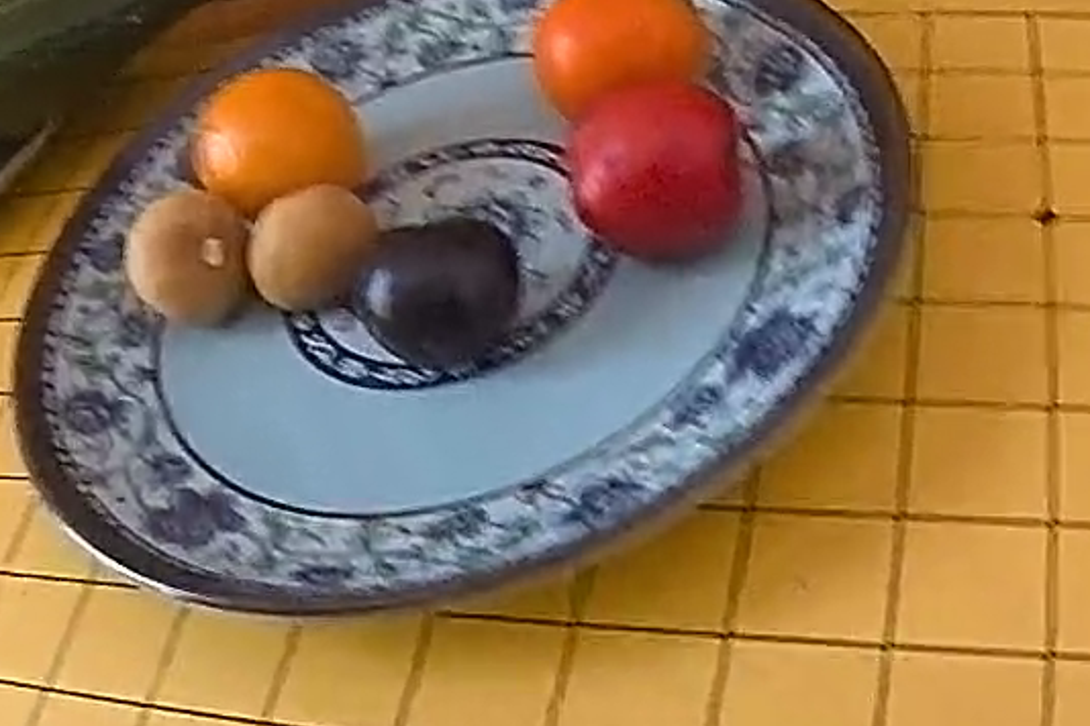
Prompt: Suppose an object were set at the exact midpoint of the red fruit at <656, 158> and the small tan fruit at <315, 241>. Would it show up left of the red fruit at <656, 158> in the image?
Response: Yes

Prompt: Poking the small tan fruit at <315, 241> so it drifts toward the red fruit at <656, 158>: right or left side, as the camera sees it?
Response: Left

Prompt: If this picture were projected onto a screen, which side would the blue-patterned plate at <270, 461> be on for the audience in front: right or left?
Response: Left

